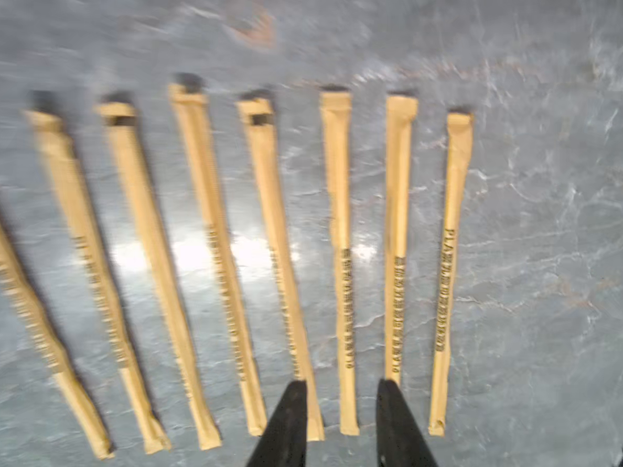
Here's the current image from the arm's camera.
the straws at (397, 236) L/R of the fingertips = right
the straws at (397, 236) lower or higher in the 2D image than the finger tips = higher
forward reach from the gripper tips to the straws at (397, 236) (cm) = 11.1
